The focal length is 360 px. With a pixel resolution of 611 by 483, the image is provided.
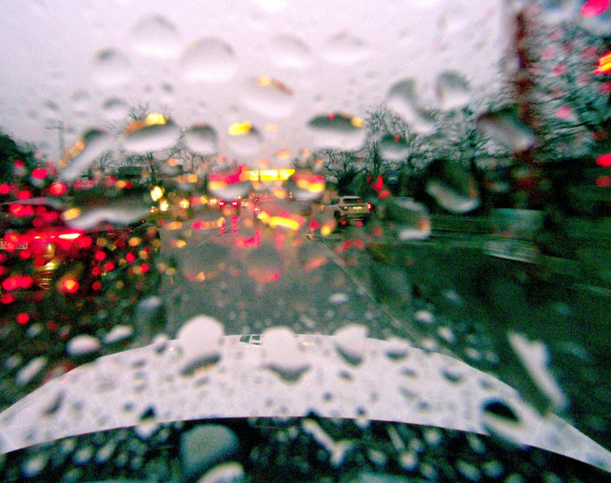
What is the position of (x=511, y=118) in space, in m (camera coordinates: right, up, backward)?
(3.37, 2.03, -6.20)

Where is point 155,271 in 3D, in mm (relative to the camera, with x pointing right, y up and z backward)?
(-3207, -626, -7408)

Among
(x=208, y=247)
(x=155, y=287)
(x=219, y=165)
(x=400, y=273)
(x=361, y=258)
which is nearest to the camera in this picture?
(x=155, y=287)

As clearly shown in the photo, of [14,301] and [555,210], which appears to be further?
[555,210]

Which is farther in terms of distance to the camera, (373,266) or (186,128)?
(186,128)

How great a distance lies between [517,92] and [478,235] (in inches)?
96.0

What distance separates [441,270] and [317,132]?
2616 inches

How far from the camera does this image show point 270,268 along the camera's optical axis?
7263 cm

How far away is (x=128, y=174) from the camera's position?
54375 mm

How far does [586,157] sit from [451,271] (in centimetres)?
2332

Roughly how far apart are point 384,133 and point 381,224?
740 inches

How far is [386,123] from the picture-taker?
128 feet

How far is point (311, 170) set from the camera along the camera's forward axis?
237 feet

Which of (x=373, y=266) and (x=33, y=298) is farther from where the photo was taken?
(x=373, y=266)

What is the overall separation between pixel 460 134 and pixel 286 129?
49.2 metres

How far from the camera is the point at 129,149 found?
29415 mm

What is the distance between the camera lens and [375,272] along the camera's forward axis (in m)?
7.82

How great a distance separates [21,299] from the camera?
3.97 meters

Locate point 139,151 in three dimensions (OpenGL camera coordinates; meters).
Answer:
(-14.67, 7.79, -29.60)

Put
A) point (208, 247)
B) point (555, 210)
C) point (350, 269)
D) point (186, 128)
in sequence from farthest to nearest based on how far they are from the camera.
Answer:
point (186, 128), point (555, 210), point (208, 247), point (350, 269)

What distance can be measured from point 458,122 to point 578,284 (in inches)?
902

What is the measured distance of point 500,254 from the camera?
656cm

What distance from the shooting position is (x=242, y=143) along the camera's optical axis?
69.5 metres
